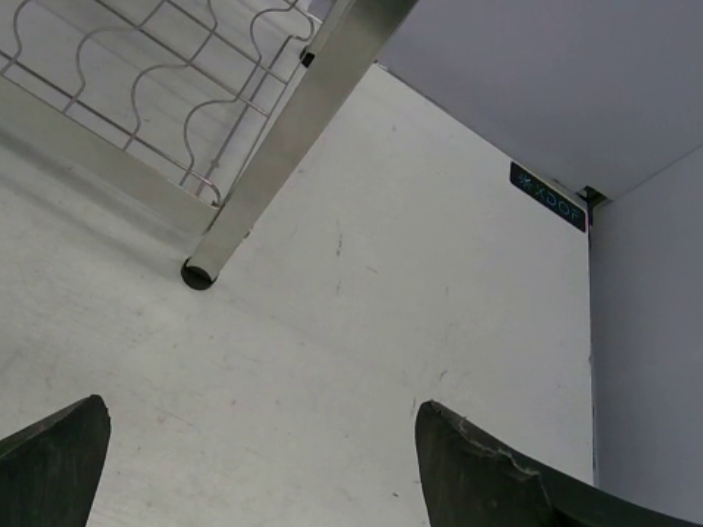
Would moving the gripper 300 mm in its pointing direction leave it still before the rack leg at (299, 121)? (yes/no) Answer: No
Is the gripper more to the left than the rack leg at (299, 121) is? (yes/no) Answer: Yes
